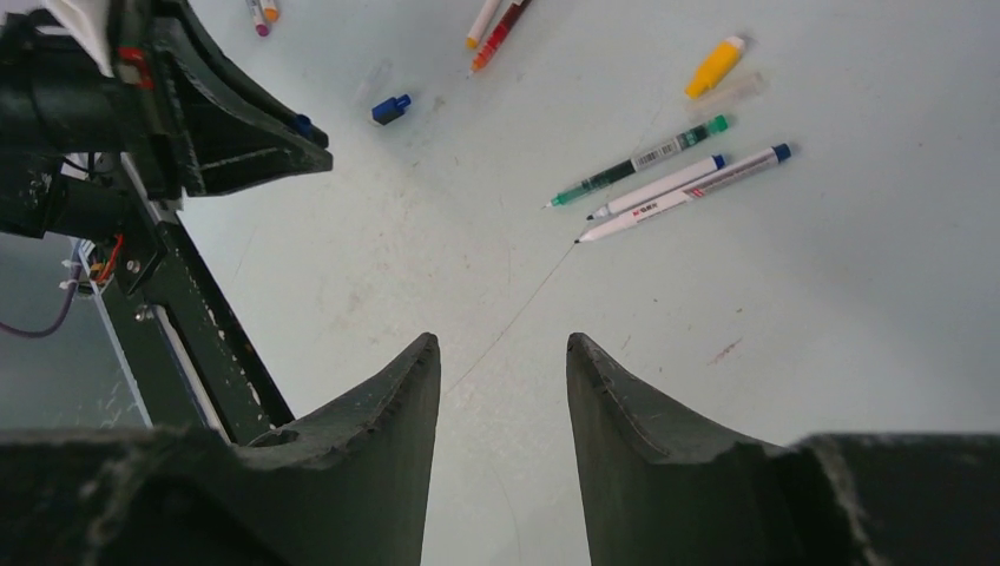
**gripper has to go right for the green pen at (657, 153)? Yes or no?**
Yes

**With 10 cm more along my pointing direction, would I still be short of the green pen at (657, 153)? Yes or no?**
Yes

